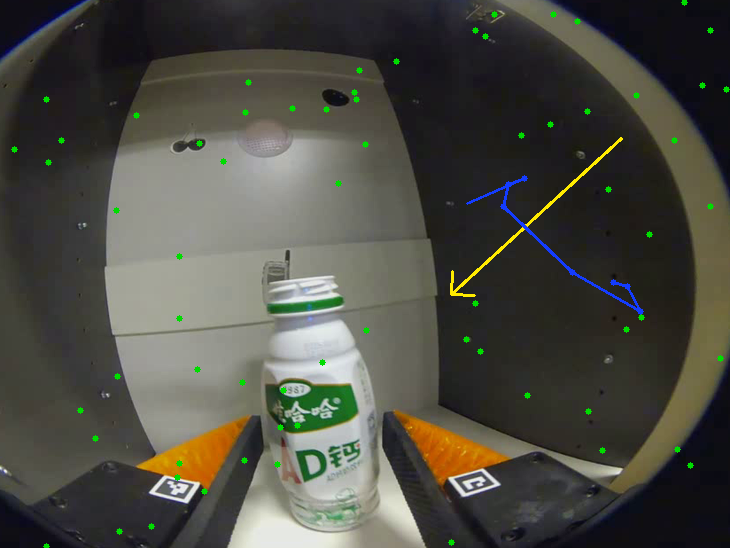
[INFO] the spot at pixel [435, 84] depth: 25.2 cm
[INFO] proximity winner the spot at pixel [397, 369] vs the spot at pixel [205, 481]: the spot at pixel [205, 481]
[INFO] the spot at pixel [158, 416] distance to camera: 19.7 cm
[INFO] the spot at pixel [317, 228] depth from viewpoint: 28.7 cm
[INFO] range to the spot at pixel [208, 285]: 23.6 cm
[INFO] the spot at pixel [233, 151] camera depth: 25.8 cm
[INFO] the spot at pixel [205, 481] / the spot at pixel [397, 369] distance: 26.6 cm
